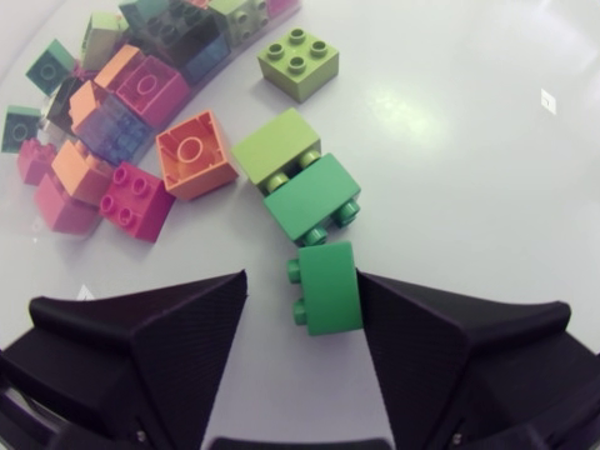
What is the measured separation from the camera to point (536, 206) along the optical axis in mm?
121

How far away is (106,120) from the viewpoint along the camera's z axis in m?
0.11

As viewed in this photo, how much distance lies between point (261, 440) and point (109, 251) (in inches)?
5.29

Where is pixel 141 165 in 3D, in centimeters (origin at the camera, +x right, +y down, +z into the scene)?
(-9.4, -3.4, 14.7)

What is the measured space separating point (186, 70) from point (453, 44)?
0.571 feet

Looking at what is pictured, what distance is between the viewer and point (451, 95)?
5.38 inches

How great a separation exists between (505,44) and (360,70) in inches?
5.21

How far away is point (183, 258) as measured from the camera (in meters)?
0.13

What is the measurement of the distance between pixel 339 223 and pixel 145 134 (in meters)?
0.12

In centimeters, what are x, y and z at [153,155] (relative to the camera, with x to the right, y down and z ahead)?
(-8.7, -4.0, 14.7)

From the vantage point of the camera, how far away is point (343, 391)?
0.12 m

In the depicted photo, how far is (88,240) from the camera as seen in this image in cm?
14.2

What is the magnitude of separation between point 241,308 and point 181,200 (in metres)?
0.07

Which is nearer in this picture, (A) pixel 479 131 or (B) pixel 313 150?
(B) pixel 313 150

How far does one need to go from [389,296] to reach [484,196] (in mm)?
95

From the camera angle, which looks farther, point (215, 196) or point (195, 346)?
point (215, 196)

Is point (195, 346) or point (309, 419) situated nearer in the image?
point (195, 346)

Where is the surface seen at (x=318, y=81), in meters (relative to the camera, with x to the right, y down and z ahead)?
(0.010, -0.076, 0.136)

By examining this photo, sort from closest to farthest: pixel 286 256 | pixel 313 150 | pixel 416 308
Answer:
pixel 416 308
pixel 313 150
pixel 286 256

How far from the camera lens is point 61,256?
14.3 cm

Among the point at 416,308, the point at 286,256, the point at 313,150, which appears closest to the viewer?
the point at 416,308

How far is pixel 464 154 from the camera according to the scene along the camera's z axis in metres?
0.13

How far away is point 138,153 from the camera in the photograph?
0.14 meters
